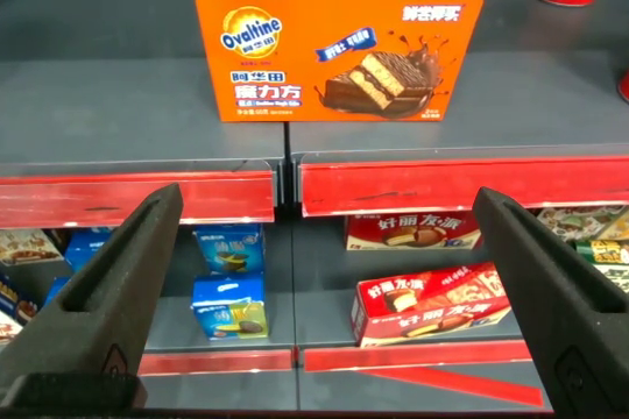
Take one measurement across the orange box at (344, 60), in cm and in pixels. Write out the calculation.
True size ~ 17.6 cm
Edges: (207, 60), (461, 60)
Apparent size = 461 - 207 = 254 px
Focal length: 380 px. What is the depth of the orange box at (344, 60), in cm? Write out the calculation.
Distance from the camera = focal length * true size / apparent size = 380 * 17.6 / 254 = 26.3 cm
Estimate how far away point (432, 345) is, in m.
0.600
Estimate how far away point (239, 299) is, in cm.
51.5
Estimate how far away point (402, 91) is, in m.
0.283
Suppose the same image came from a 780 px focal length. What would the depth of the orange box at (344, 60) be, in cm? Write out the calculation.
Distance from the camera = focal length * true size / apparent size = 780 * 17.6 / 254 = 54.0 cm
